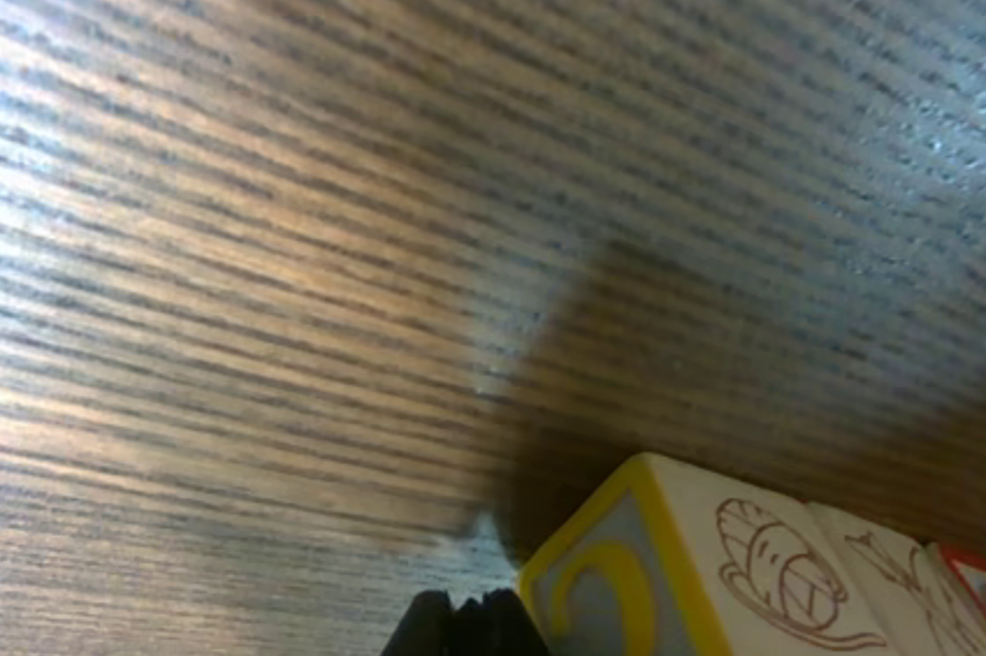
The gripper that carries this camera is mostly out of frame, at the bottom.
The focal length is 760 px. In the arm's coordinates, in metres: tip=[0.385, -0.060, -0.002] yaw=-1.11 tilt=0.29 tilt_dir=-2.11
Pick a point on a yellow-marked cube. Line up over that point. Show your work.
Yellow-marked cube: at (722, 650)
Going straight down, the gripper lands at: (457, 553)
Offset right in the picture ~ 0.022 m
Offset up in the picture ~ 0.018 m (as if seen from straight overhead; perspective puts the point's pixel below the landing spot)
Picture right, in the arm's axes = (cos(yaw), sin(yaw)) = (cos(-1.11), sin(-1.11)) = (0.445, -0.896)
Picture up, in the arm's axes = (-sin(yaw), cos(yaw)) = (0.896, 0.445)
Move = offset right * picture right + offset up * picture up = 0.022 * (0.445, -0.896) + 0.018 * (0.896, 0.445) = (0.026, -0.012) m
New position = tip + move = (0.385, -0.060) + (0.026, -0.012) = (0.411, -0.072) m
Length of the move = sqrt(0.026**2 + (-0.012)**2) = 0.029 m
Lined up already (within 0.02 m)? 0.029 >= 0.02, so no
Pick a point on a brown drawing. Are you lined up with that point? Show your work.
Brown drawing: at (780, 578)
Going straight down, the gripper lands at: (457, 553)
Offset right in the picture ~ 0.035 m
Offset up in the picture ~ 0.013 m (as if seen from straight overhead; perspective puts the point's pixel below the landing spot)
Picture right, in the arm's axes = (cos(yaw), sin(yaw)) = (cos(-1.11), sin(-1.11)) = (0.445, -0.896)
Picture up, in the arm's axes = (-sin(yaw), cos(yaw)) = (0.896, 0.445)
Move = offset right * picture right + offset up * picture up = 0.035 * (0.445, -0.896) + 0.013 * (0.896, 0.445) = (0.027, -0.026) m
New position = tip + move = (0.385, -0.060) + (0.027, -0.026) = (0.412, -0.086) m
Length of the move = sqrt(0.027**2 + (-0.026)**2) = 0.037 m
Lined up (within 0.02 m)? 0.037 >= 0.02, so no
